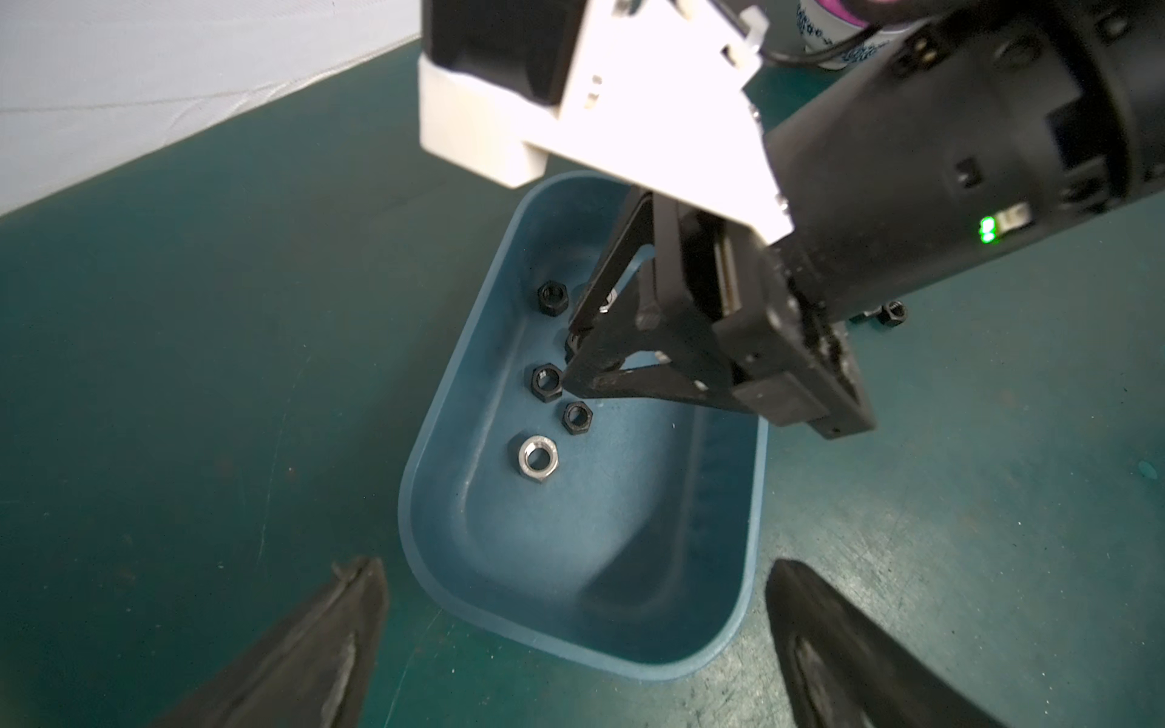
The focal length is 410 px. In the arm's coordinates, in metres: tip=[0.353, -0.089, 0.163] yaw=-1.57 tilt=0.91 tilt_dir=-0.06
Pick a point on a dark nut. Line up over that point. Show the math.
Dark nut: pixel (576, 415)
Spot straight below the gripper: (556, 569)
Gap right in the picture: about 0.011 m
Gap up in the picture: about 0.084 m
Picture right, in the arm's axes = (cos(yaw), sin(yaw)) = (cos(-1.57), sin(-1.57)) = (0.001, -1.000)
Picture up, in the arm's axes = (-sin(yaw), cos(yaw)) = (1.000, 0.001)
Move = gap right * picture right + gap up * picture up = 0.011 * (0.001, -1.000) + 0.084 * (1.000, 0.001) = (0.084, -0.011) m
New position = tip + move = (0.353, -0.089) + (0.084, -0.011) = (0.437, -0.100) m
Distance to move = sqrt(0.084^2 + (-0.011)^2) = 0.085 m
Already lined up (within 0.02 m)? 0.085 >= 0.02, so no
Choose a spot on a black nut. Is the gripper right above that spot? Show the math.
Black nut: pixel (548, 375)
Spot straight below the gripper: (556, 569)
Gap right in the picture: about -0.008 m
Gap up in the picture: about 0.109 m
Picture right, in the arm's axes = (cos(yaw), sin(yaw)) = (cos(-1.57), sin(-1.57)) = (0.001, -1.000)
Picture up, in the arm's axes = (-sin(yaw), cos(yaw)) = (1.000, 0.001)
Move = gap right * picture right + gap up * picture up = -0.008 * (0.001, -1.000) + 0.109 * (1.000, 0.001) = (0.109, 0.008) m
New position = tip + move = (0.353, -0.089) + (0.109, 0.008) = (0.462, -0.081) m
Distance to move = sqrt(0.109^2 + 0.008^2) = 0.109 m
Lined up (within 0.02 m)? 0.109 >= 0.02, so no
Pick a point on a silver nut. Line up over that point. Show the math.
Silver nut: pixel (540, 443)
Spot straight below the gripper: (556, 569)
Gap right in the picture: about -0.011 m
Gap up in the picture: about 0.065 m
Picture right, in the arm's axes = (cos(yaw), sin(yaw)) = (cos(-1.57), sin(-1.57)) = (0.001, -1.000)
Picture up, in the arm's axes = (-sin(yaw), cos(yaw)) = (1.000, 0.001)
Move = gap right * picture right + gap up * picture up = -0.011 * (0.001, -1.000) + 0.065 * (1.000, 0.001) = (0.065, 0.011) m
New position = tip + move = (0.353, -0.089) + (0.065, 0.011) = (0.418, -0.078) m
Distance to move = sqrt(0.065^2 + 0.011^2) = 0.066 m
Already lined up (within 0.02 m)? 0.066 >= 0.02, so no
